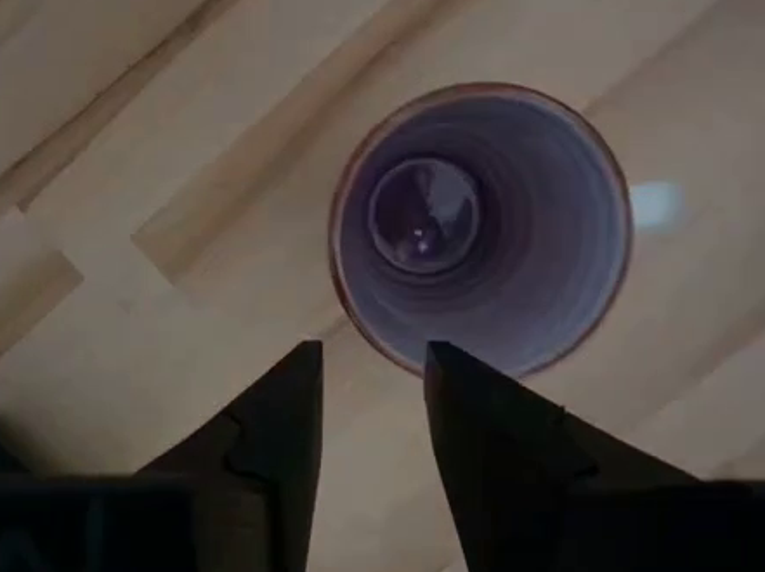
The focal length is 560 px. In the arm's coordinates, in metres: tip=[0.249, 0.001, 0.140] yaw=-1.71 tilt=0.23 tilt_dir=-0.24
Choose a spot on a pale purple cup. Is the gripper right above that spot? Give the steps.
Pale purple cup: pixel (481, 240)
Spot straight below the gripper: (360, 320)
Error right in the picture ≈ 0.055 m
Error up in the picture ≈ 0.018 m
Picture right, in the arm's axes = (cos(yaw), sin(yaw)) = (cos(-1.71), sin(-1.71)) = (-0.139, -0.990)
Picture up, in the arm's axes = (-sin(yaw), cos(yaw)) = (0.990, -0.139)
Move = error right * picture right + error up * picture up = 0.055 * (-0.139, -0.990) + 0.018 * (0.990, -0.139) = (0.010, -0.057) m
New position = tip + move = (0.249, 0.001) + (0.010, -0.057) = (0.259, -0.056) m
Length of the move = sqrt(0.010^2 + (-0.057)^2) = 0.058 m
Lined up (within 0.02 m)? 0.058 >= 0.02, so no
